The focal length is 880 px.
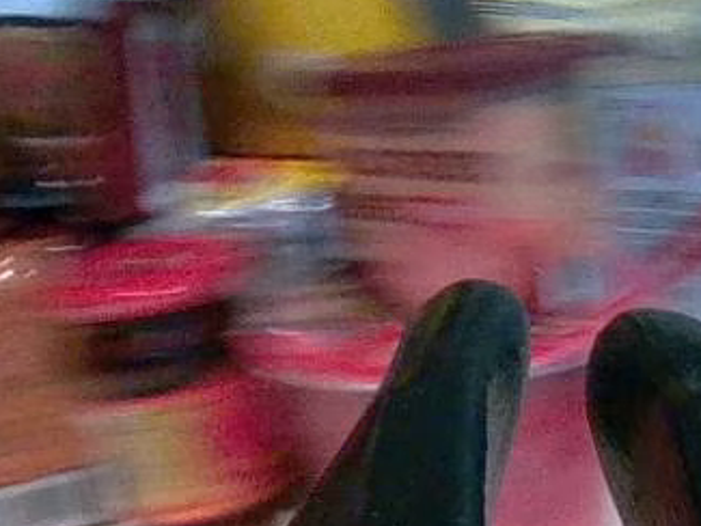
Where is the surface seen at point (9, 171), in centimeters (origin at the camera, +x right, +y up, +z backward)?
(-11.2, 3.0, -31.5)

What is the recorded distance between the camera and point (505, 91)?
0.231 metres

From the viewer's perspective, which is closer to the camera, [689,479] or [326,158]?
[689,479]

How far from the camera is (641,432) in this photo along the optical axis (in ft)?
0.269

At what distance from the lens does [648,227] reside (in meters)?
0.330

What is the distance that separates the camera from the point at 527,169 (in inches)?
9.34

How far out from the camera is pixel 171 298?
0.281 m

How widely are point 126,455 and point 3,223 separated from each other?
0.308ft

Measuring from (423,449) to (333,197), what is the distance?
233 millimetres

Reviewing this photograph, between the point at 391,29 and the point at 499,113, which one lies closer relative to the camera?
the point at 499,113

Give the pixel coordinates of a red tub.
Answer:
(548, 483)

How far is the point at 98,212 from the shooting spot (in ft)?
1.067

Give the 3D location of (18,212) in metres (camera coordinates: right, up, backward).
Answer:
(-0.113, 0.017, -0.323)

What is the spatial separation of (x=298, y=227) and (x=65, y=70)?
3.67 inches

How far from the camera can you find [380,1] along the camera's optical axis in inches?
13.25

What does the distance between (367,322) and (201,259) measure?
0.193 ft

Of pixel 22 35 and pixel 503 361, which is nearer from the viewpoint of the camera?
pixel 503 361

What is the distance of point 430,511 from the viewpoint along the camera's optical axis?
0.209ft
